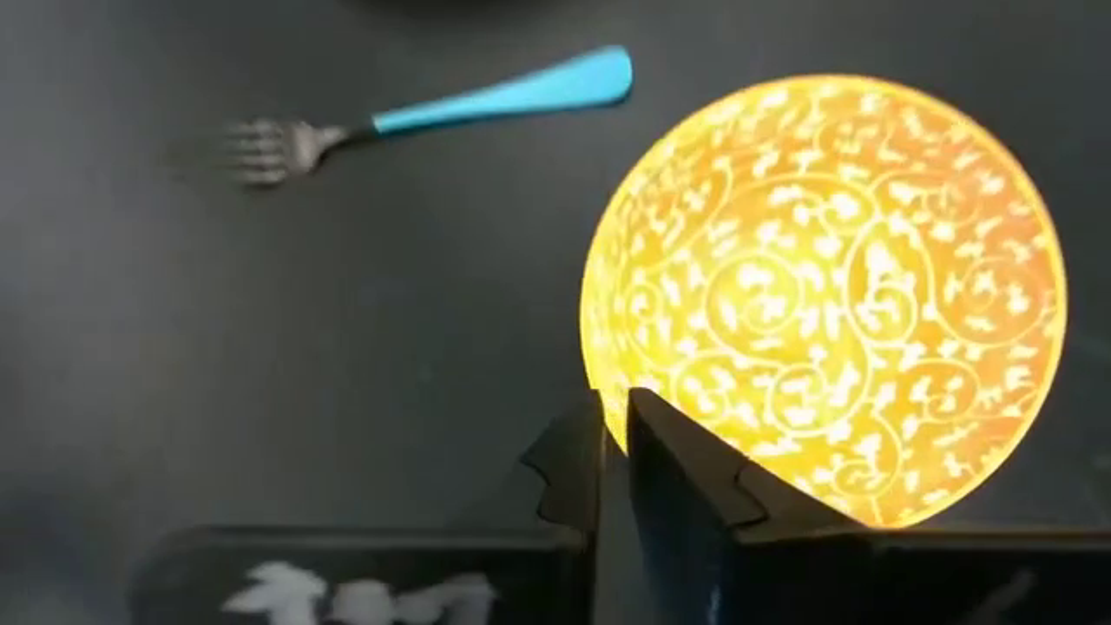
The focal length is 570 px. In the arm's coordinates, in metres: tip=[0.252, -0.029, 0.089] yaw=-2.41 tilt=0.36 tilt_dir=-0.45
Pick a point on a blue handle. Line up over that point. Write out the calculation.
Blue handle: pixel (587, 80)
Spot straight below the gripper: (622, 373)
Offset right in the picture ≈ -0.014 m
Offset up in the picture ≈ 0.101 m
Picture right, in the arm's axes = (cos(yaw), sin(yaw)) = (cos(-2.41), sin(-2.41)) = (-0.744, -0.668)
Picture up, in the arm's axes = (-sin(yaw), cos(yaw)) = (0.668, -0.744)
Move = offset right × picture right + offset up × picture up = -0.014 × (-0.744, -0.668) + 0.101 × (0.668, -0.744) = (0.078, -0.066) m
Target = tip + move = (0.252, -0.029) + (0.078, -0.066) = (0.330, -0.095) m
Length of the move = √(0.078² + (-0.066)²) = 0.102 m
Lined up to begin with (within 0.02 m)? 0.102 ≥ 0.02, so no
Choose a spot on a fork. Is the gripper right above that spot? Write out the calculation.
Fork: pixel (280, 148)
Spot straight below the gripper: (622, 373)
Offset right in the picture ≈ -0.137 m
Offset up in the picture ≈ 0.081 m
Picture right, in the arm's axes = (cos(yaw), sin(yaw)) = (cos(-2.41), sin(-2.41)) = (-0.744, -0.668)
Picture up, in the arm's axes = (-sin(yaw), cos(yaw)) = (0.668, -0.744)
Move = offset right × picture right + offset up × picture up = -0.137 × (-0.744, -0.668) + 0.081 × (0.668, -0.744) = (0.156, 0.031) m
Target = tip + move = (0.252, -0.029) + (0.156, 0.031) = (0.408, 0.002) m
Length of the move = √(0.156² + 0.031²) = 0.159 m
Lined up (within 0.02 m)? 0.159 ≥ 0.02, so no
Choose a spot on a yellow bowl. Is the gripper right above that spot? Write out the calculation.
Yellow bowl: pixel (823, 280)
Spot straight below the gripper: (622, 373)
Offset right in the picture ≈ 0.064 m
Offset up in the picture ≈ 0.029 m
Picture right, in the arm's axes = (cos(yaw), sin(yaw)) = (cos(-2.41), sin(-2.41)) = (-0.744, -0.668)
Picture up, in the arm's axes = (-sin(yaw), cos(yaw)) = (0.668, -0.744)
Move = offset right × picture right + offset up × picture up = 0.064 × (-0.744, -0.668) + 0.029 × (0.668, -0.744) = (-0.028, -0.064) m
Target = tip + move = (0.252, -0.029) + (-0.028, -0.064) = (0.224, -0.093) m
Length of the move = √((-0.028)² + (-0.064)²) = 0.070 m
Lined up (within 0.02 m)? 0.070 ≥ 0.02, so no
